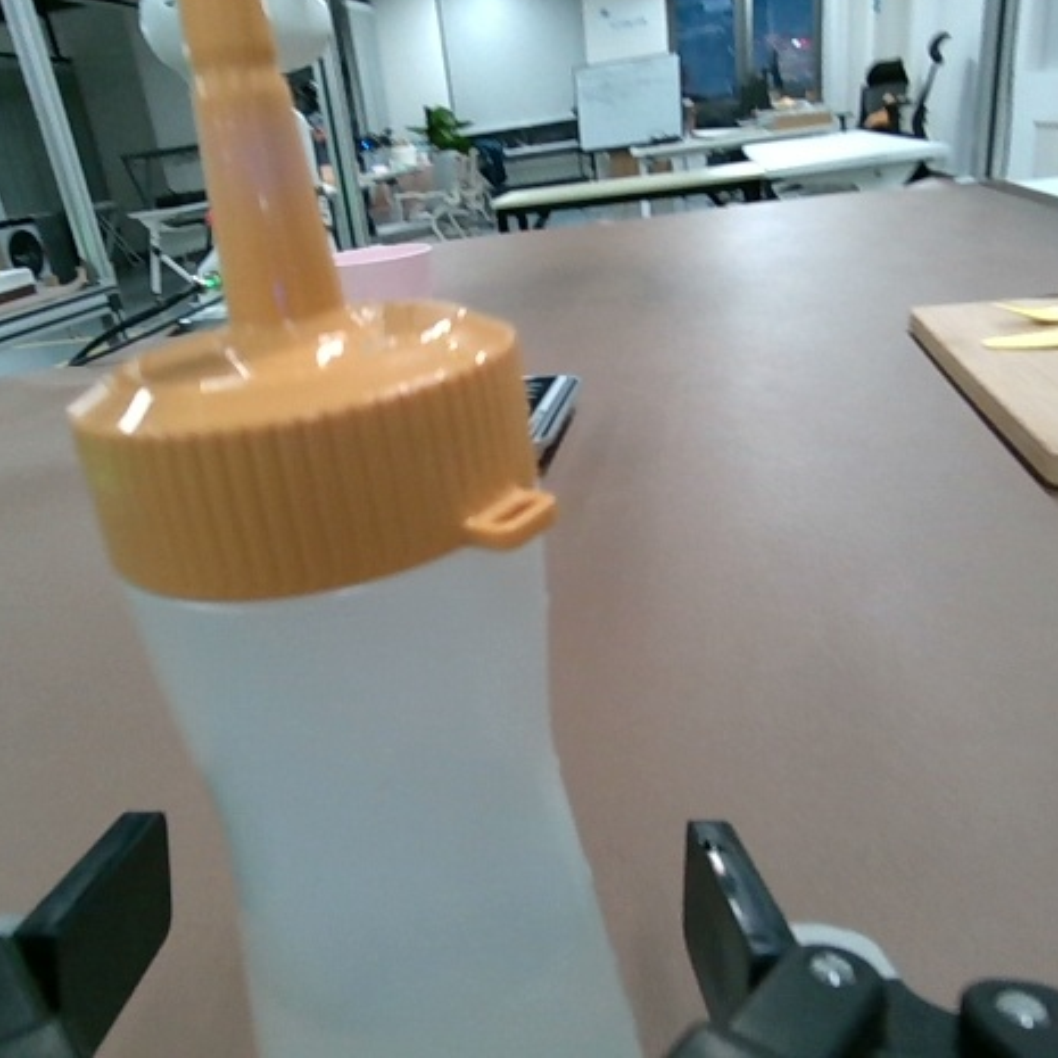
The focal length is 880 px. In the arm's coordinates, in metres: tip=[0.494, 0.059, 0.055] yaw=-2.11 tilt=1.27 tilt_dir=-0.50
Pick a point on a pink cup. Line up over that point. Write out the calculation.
Pink cup: pixel (374, 271)
Spot straight below the gripper: (484, 1047)
Error right in the image ≈ -0.046 m
Error up in the image ≈ 0.407 m
Image right, in the arm's axes = (cos(yaw), sin(yaw)) = (cos(-2.11), sin(-2.11)) = (-0.513, -0.858)
Image up, in the arm's axes = (-sin(yaw), cos(yaw)) = (0.858, -0.513)
Move = error right × image right + error up × image up = -0.046 × (-0.513, -0.858) + 0.407 × (0.858, -0.513) = (0.373, -0.169) m
New position = tip + move = (0.494, 0.059) + (0.373, -0.169) = (0.867, -0.110) m
Distance to move = √(0.373² + (-0.169)²) = 0.409 m
Lined up to begin with (within 0.02 m)? 0.409 ≥ 0.02, so no
